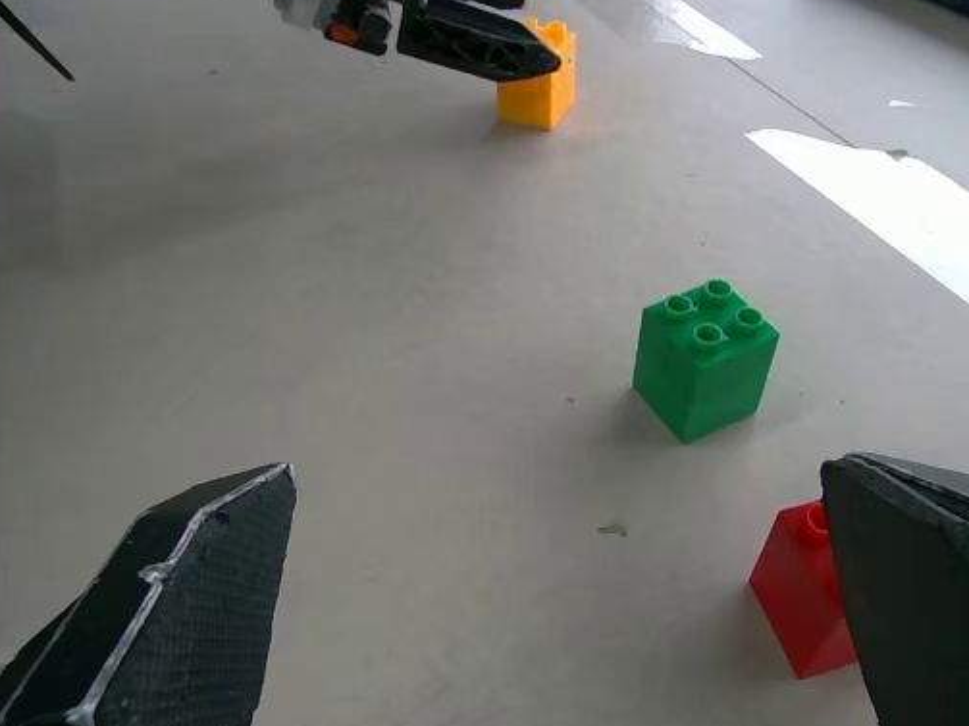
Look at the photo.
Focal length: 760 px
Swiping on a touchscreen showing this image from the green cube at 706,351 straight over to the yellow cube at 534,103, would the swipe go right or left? Left
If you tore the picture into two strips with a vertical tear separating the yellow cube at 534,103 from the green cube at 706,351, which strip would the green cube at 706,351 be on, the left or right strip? Right
